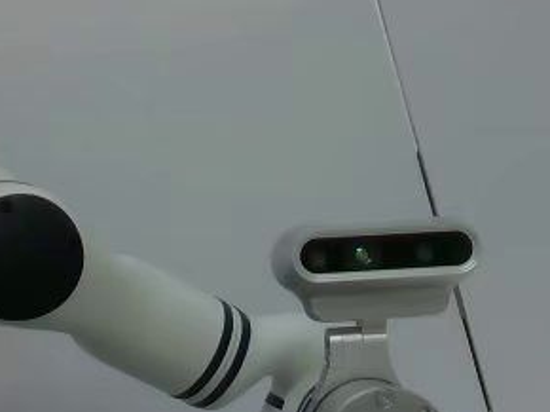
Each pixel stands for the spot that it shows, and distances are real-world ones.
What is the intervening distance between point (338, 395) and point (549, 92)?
0.441 m

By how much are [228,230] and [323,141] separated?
0.103 meters

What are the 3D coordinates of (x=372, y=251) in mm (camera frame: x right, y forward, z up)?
(45, 532, -21)

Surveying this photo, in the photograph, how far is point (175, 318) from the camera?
58.0 centimetres

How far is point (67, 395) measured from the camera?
915mm

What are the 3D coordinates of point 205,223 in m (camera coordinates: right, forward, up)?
(-0.055, 0.912, -0.014)

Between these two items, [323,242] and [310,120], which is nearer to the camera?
[323,242]

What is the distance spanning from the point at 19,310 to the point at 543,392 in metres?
0.508

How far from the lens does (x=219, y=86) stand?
908mm

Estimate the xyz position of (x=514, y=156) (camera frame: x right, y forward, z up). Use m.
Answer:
(0.190, 0.904, 0.039)

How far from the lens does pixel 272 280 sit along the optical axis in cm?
91.4

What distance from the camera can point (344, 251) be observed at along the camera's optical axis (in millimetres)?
531

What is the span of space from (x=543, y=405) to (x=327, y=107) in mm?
291

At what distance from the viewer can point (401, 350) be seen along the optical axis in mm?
914

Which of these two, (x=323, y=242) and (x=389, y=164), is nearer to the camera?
(x=323, y=242)

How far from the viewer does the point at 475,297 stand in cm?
90.9

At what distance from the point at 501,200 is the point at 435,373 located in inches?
5.78

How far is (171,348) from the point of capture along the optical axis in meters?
0.579

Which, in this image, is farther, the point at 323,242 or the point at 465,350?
the point at 465,350

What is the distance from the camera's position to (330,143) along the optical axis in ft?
2.980

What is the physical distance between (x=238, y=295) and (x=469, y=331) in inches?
7.30
